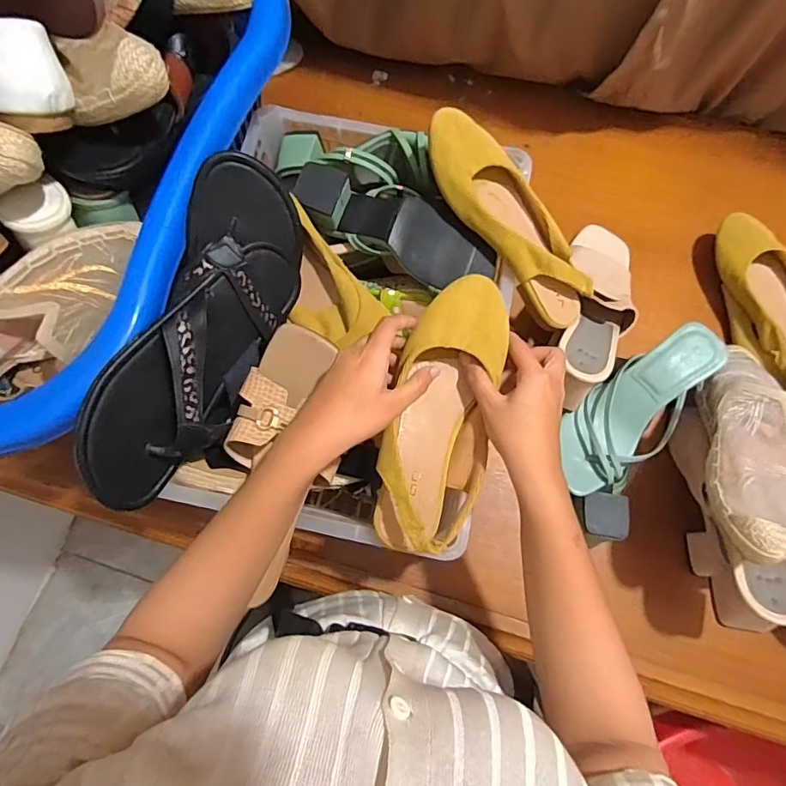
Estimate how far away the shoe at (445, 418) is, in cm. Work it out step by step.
Edges: (469, 274), (413, 553)
Physical span parallel to the image plane ≈ 23.9 cm
Apparent span = √((469 - 413)² + (553 - 274)²) = 285 px
Focal length ≈ 500 px
Depth = focal length × physical span / apparent span = 500 × 23.9 / 285 = 41.9 cm
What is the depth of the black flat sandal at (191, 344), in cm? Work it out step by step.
Edges: (274, 173), (106, 507)
Physical span parallel to the image plane ≈ 32.8 cm
Apparent span = √((274 - 106)² + (507 - 173)²) = 374 px
Depth = focal length × physical span / apparent span = 500 × 32.8 / 374 = 43.9 cm
